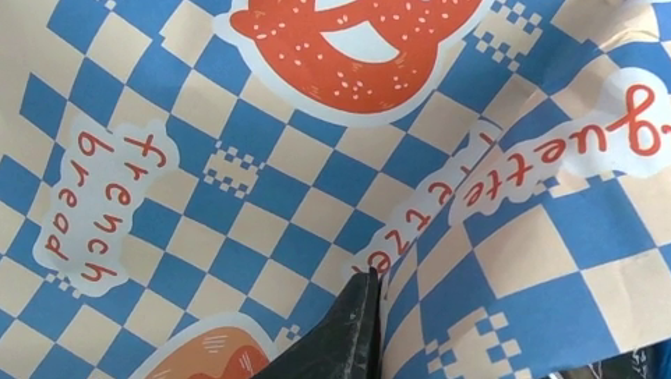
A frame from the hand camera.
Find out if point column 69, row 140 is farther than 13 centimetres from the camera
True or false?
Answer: true
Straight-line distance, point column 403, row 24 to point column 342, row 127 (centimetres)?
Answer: 2.9 centimetres
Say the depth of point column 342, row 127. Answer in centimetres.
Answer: 15.3 centimetres
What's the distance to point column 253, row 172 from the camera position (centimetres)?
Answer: 16.1 centimetres
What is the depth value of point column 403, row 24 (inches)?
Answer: 5.7 inches
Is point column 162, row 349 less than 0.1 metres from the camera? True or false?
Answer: false
